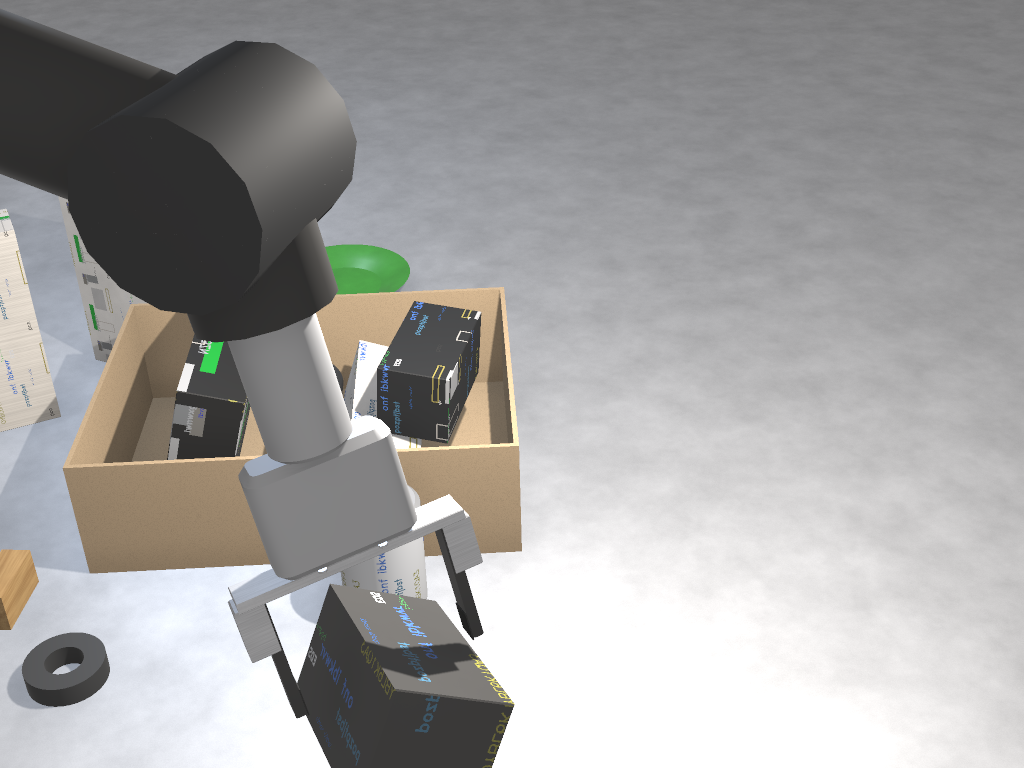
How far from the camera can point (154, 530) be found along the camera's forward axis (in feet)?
3.86

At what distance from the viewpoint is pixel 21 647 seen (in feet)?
3.67

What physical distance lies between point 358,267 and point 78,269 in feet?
1.23

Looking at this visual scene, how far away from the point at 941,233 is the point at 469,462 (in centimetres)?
90.5

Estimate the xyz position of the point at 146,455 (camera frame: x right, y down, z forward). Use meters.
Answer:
(-0.381, 0.075, 1.355)

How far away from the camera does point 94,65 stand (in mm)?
583

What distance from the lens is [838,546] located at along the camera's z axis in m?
1.21

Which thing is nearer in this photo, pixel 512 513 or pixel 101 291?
pixel 512 513

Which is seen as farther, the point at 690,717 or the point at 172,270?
the point at 690,717

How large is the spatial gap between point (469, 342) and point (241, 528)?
278 mm

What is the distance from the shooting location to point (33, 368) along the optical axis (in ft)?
4.54

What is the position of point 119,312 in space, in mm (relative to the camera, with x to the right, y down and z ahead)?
(-444, -81, 1469)

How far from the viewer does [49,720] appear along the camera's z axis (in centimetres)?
104.7

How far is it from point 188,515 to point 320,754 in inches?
10.78

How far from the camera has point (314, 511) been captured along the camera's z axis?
66.0 cm

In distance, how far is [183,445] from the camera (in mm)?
1172

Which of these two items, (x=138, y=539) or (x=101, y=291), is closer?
(x=138, y=539)

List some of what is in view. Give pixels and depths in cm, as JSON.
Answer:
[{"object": "block", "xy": [15, 584], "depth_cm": 114.5}, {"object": "box", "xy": [399, 686], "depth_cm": 65.7}]
